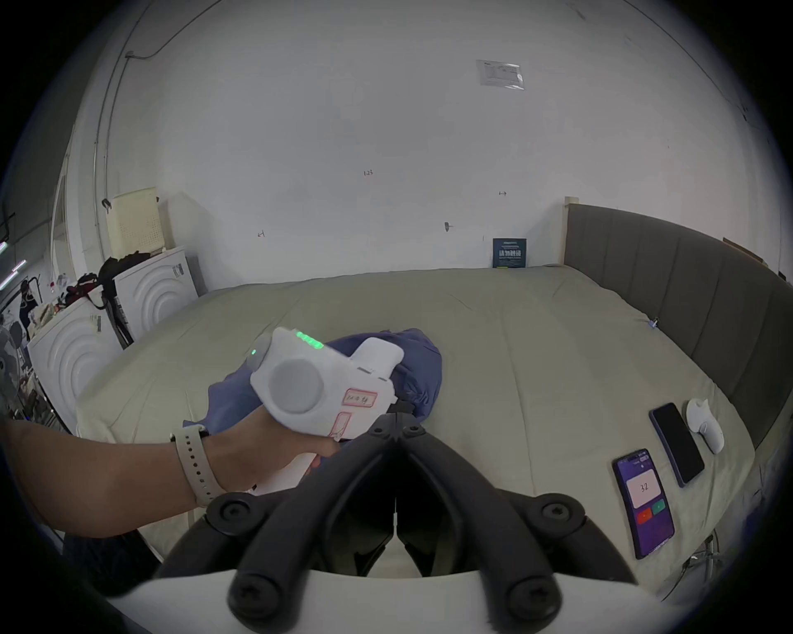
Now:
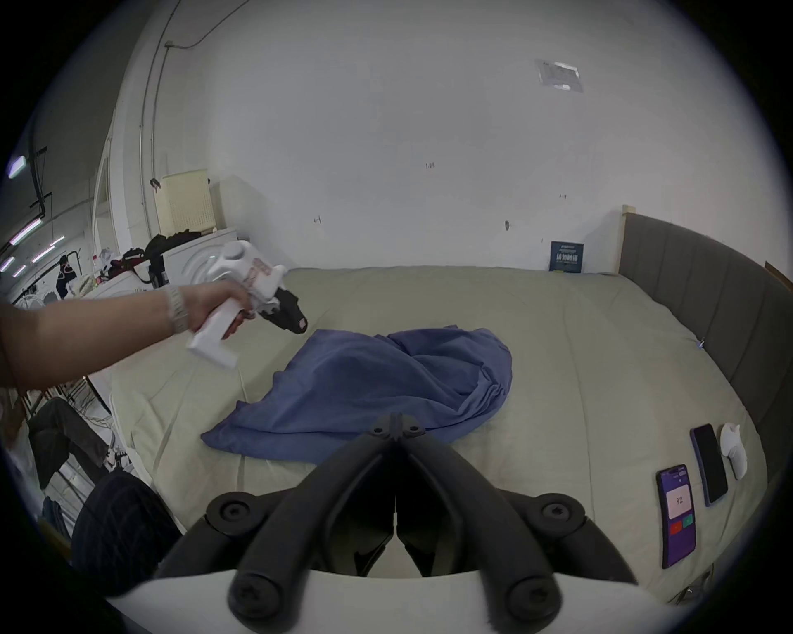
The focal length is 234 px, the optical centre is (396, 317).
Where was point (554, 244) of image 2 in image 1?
[496, 241]
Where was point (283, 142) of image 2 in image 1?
[227, 157]
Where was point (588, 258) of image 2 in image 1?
[532, 252]
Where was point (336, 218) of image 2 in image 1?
[279, 231]
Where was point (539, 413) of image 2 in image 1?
[472, 412]
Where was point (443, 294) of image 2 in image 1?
[381, 300]
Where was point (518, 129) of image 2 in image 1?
[456, 131]
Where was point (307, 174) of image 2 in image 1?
[250, 188]
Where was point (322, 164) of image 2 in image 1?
[264, 177]
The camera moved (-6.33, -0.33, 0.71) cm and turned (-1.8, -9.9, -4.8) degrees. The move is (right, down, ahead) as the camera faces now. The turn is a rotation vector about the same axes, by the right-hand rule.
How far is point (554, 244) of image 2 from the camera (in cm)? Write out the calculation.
In image 1: (496, 241)
Lens distortion: too large to triangulate
Depth ≈ 90.4 cm
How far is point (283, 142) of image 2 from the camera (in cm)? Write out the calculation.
In image 1: (227, 157)
Lens distortion: too large to triangulate
Depth ≈ 100.9 cm
